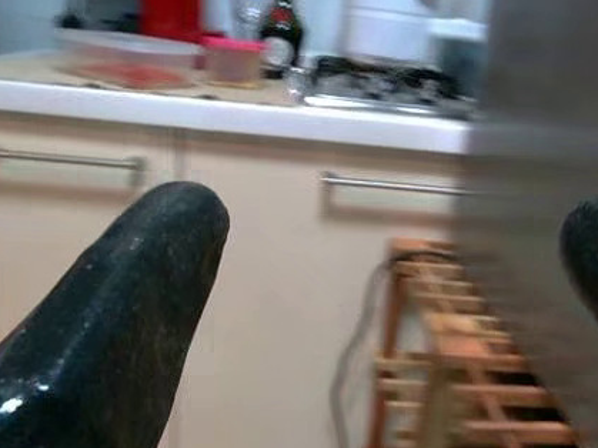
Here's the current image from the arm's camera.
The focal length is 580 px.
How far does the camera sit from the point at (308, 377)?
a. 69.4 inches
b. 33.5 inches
b
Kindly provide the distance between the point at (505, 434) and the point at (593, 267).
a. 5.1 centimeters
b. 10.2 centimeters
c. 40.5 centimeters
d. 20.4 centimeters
c
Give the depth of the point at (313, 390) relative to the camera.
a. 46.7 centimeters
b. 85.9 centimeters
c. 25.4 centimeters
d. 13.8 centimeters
b
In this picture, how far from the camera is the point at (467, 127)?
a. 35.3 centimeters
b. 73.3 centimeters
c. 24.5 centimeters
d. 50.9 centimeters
b
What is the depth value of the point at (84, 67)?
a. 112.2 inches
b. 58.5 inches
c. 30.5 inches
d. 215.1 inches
c
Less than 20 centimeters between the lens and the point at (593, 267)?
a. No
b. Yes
b
